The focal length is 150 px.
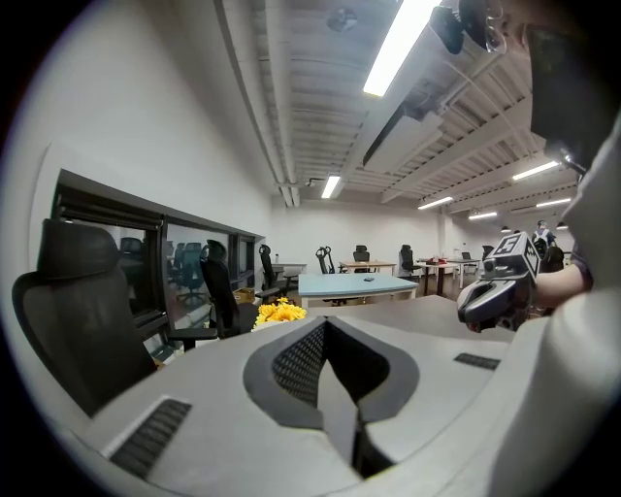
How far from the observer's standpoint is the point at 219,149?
1272 mm

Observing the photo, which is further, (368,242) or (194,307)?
(368,242)

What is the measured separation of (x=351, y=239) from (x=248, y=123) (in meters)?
3.728

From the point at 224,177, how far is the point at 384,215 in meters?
4.440

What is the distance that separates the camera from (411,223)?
4.678 meters

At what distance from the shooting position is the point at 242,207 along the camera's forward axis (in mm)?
2072

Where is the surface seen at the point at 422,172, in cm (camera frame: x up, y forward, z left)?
(153.0, 260.1, -216.1)

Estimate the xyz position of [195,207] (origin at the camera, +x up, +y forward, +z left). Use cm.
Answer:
(32.2, 104.5, 112.7)

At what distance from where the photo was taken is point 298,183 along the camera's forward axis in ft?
9.087

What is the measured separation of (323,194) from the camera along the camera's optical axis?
3302mm

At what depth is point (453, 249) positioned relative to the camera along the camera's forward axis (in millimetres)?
4613

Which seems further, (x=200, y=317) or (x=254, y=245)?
(x=254, y=245)

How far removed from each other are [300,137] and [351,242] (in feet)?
10.216

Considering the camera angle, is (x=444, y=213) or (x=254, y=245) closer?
(x=254, y=245)

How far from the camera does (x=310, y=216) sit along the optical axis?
4240 mm

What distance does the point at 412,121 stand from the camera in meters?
1.251

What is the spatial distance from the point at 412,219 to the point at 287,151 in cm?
473.6

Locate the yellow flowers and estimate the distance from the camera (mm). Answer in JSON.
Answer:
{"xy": [279, 312], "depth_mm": 417}
